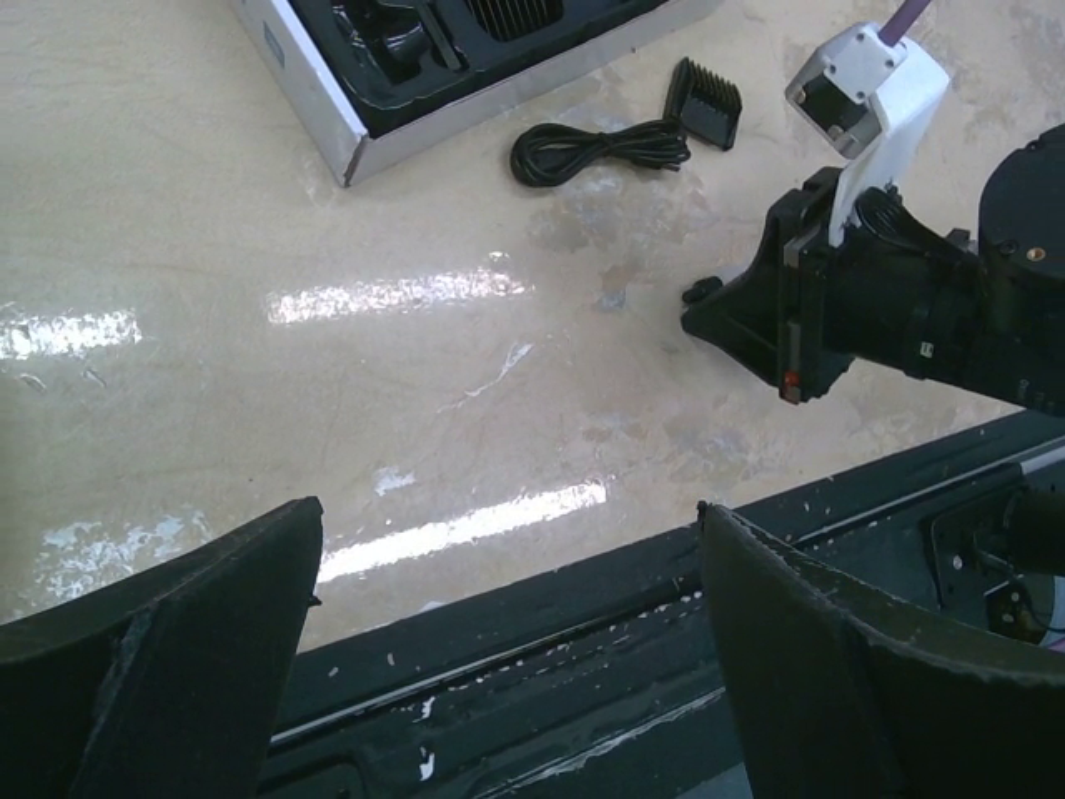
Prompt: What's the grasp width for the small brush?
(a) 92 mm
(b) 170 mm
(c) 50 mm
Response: c

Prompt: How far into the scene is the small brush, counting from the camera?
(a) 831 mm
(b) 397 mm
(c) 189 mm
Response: b

